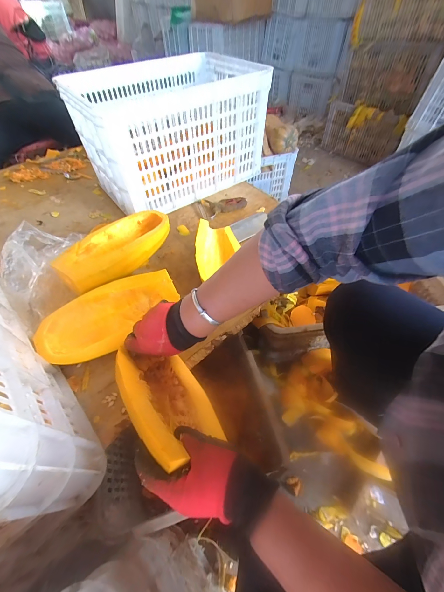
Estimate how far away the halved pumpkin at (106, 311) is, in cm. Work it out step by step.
Opposite edges: (37, 352), (173, 283)
True size ≈ 31.4 cm
Size in the image = √((173 − 37)² + (352 − 283)²) = 153 px
Focal length ≈ 250 px
Distance from the camera = focal length × true size ÷ size in the image = 250 × 31.4 ÷ 153 = 51.3 cm
